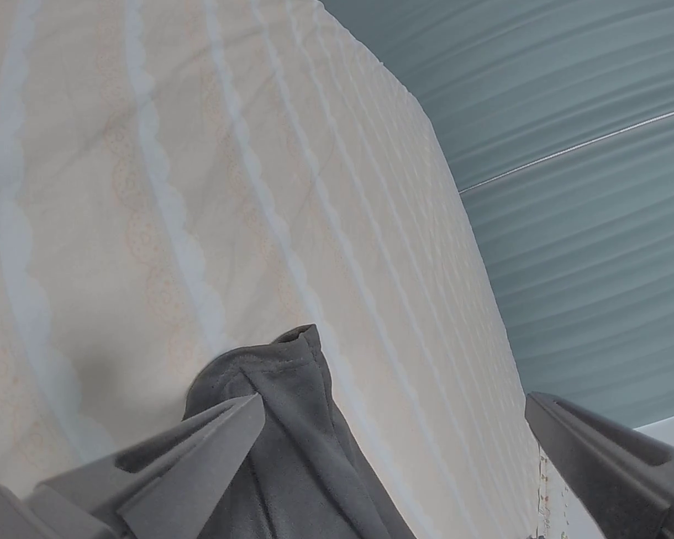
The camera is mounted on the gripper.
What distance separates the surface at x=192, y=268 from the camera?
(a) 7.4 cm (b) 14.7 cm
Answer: b
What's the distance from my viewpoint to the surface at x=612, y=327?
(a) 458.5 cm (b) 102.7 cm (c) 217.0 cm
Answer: b
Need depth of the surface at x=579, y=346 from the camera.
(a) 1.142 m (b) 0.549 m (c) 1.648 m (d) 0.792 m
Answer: a
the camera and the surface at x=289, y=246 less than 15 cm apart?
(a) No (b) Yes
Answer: a
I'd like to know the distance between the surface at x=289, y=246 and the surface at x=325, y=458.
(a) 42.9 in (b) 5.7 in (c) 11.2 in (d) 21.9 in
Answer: b
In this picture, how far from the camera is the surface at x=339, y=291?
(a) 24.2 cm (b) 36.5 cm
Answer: a
